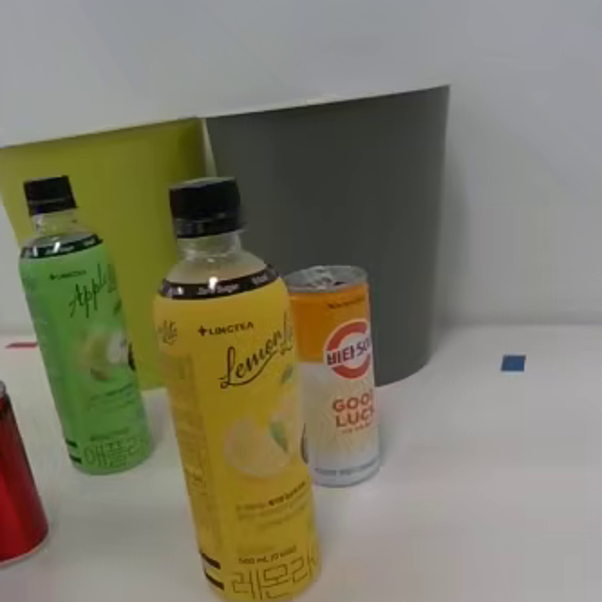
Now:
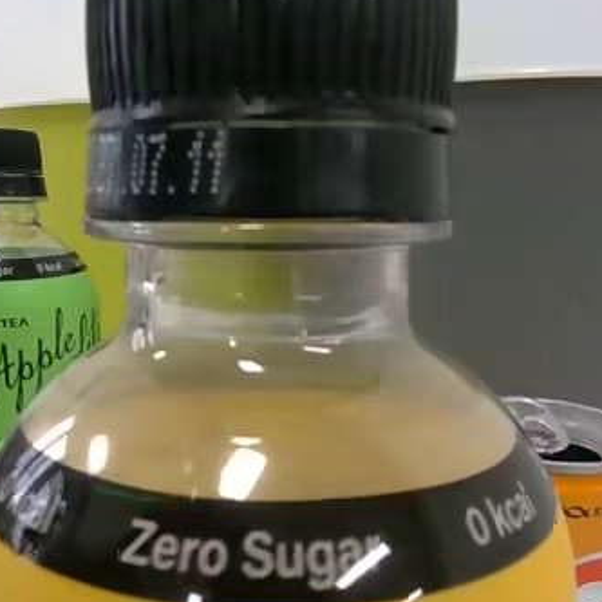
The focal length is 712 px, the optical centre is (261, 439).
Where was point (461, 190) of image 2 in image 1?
[287, 163]
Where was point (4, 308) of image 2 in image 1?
[73, 266]
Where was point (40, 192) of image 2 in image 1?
[74, 205]
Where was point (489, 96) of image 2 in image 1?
[290, 114]
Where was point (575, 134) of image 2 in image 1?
[337, 127]
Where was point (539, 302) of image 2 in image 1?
[339, 215]
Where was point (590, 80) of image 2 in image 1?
[337, 100]
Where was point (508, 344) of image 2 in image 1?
[329, 240]
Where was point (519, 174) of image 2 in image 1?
[314, 150]
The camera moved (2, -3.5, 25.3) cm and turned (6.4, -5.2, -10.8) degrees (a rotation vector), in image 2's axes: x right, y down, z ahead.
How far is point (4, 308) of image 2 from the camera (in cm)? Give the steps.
Match in image 1: (73, 266)
Lens distortion: small
Corrected for the turn = (73, 266) rotated by (-6.4, 5.2, 10.8) degrees = (171, 325)
Parallax in x = 171 - 4 = 167 px
Pixels from centre = 171 - 261 = -90 px
Depth = (focal length · move right - pixels from centre · move ahead) / parallax = (712 · 2 - (-90) · 25.3) / 167 = (1424 - (-2277)) / 167 = 3701 / 167 = 22.2 cm
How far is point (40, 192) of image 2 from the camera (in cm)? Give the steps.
Match in image 1: (74, 205)
Lens distortion: small
Corrected for the turn = (74, 205) rotated by (-6.4, 5.2, 10.8) degrees = (183, 270)
Parallax in x = 183 - 40 = 143 px
Pixels from centre = 183 - 261 = -78 px
Depth = (focal length · move right - pixels from centre · move ahead) / parallax = (712 · 2 - (-78) · 25.3) / 143 = (1424 - (-1973.4)) / 143 = 3397.4 / 143 = 23.8 cm
